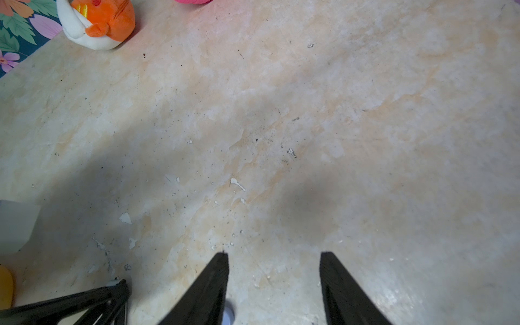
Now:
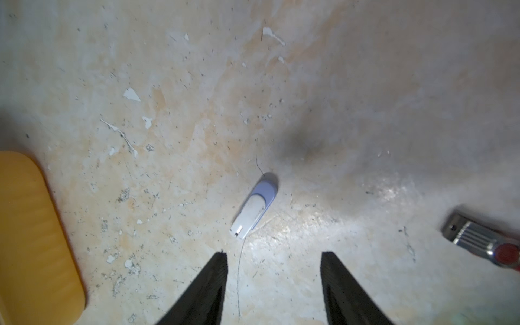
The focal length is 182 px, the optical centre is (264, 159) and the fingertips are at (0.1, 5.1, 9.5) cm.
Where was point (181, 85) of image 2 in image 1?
[167, 214]
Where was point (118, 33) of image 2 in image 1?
[130, 173]
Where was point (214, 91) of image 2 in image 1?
[191, 220]
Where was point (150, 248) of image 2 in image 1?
out of view
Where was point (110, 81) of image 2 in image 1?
[112, 206]
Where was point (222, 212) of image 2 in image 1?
out of view
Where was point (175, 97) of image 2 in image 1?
[160, 222]
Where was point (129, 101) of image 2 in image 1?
[122, 223]
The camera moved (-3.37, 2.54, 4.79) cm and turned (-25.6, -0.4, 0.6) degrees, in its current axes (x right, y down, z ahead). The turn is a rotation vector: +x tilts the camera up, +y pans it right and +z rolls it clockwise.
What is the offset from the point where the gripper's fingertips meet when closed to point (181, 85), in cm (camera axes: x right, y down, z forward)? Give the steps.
In image 1: (167, 214)
Lens distortion: small, but non-square pixels can throw off triangulation
Depth ~ 16.1 cm
Right of the camera ~ -7.3 cm
Down from the camera ~ -6.1 cm
From the fingertips = (right, down, depth) - fingertips = (-7.3, -6.1, 16.1) - (0.1, 5.1, 9.5) = (-7.4, -11.2, 6.6) cm
Would the fingertips close on that exact spot? no
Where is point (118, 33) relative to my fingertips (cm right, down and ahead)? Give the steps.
In image 1: (130, 173)
Lens distortion: small, but non-square pixels can throw off triangulation
Depth ~ 17.0 cm
Right of the camera ~ -13.6 cm
Down from the camera ~ -11.0 cm
From the fingertips = (right, down, depth) - fingertips = (-13.6, -11.0, 17.0) - (0.1, 5.1, 9.5) = (-13.7, -16.1, 7.5) cm
Would the fingertips close on that exact spot? no
